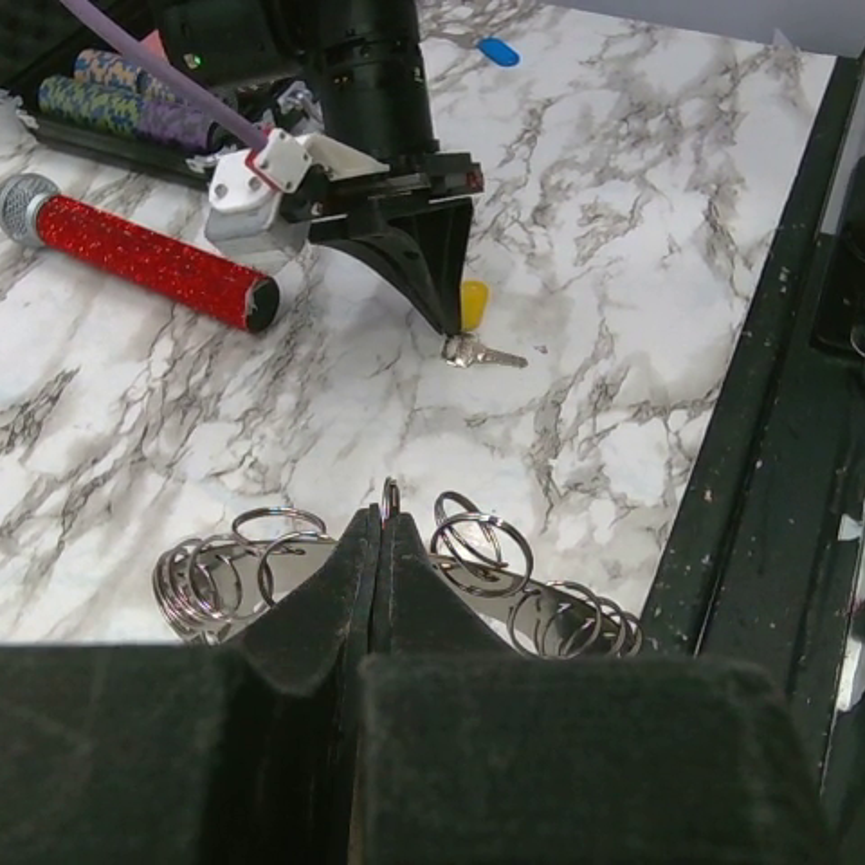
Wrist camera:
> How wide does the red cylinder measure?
3.7 cm wide.
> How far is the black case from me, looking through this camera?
It's about 57.9 cm away.
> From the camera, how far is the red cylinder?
Its depth is about 45.1 cm.
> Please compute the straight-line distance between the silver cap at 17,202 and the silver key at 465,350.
Straight line: 33.3 cm.
